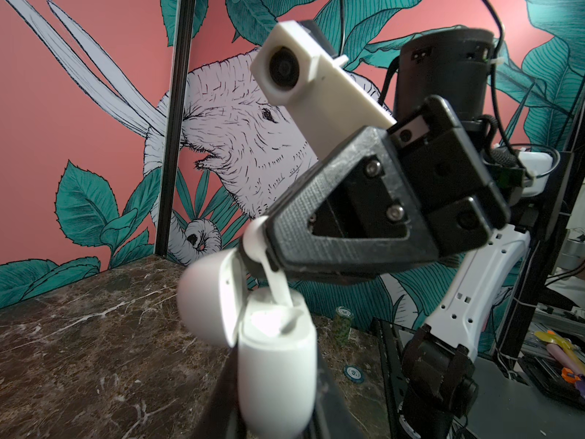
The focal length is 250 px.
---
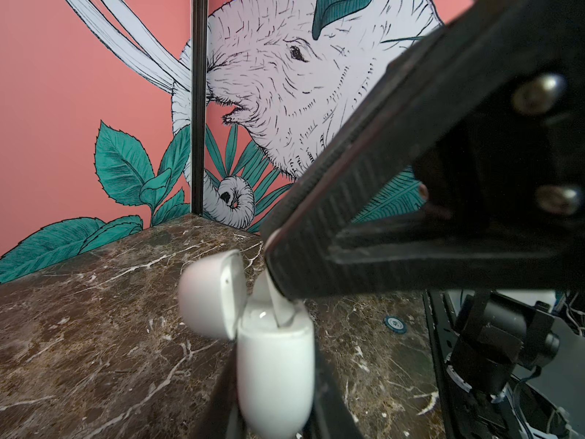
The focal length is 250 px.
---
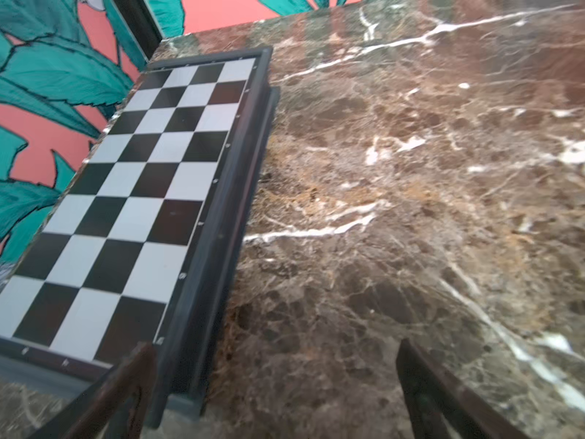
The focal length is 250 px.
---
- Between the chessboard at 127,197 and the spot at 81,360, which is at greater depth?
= chessboard at 127,197
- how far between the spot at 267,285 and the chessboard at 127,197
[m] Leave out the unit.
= 0.104
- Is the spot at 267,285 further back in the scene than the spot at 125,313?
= Yes
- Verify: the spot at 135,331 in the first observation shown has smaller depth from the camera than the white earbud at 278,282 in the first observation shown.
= No
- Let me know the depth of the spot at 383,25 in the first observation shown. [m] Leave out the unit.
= 0.627
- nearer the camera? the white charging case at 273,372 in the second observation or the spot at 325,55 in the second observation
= white charging case at 273,372 in the second observation
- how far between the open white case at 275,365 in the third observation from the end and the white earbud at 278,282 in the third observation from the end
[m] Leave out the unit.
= 0.027
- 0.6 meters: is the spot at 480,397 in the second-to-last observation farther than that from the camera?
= No
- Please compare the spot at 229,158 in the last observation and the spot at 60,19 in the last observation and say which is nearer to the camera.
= spot at 229,158 in the last observation
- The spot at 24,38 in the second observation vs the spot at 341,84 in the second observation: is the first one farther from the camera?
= No
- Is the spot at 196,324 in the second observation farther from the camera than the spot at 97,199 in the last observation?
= No
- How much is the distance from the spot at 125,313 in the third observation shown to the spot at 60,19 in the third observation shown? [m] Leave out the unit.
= 0.350
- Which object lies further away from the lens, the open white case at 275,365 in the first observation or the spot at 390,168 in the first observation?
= spot at 390,168 in the first observation
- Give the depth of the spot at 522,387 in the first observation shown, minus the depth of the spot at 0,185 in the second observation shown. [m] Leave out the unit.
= 0.184
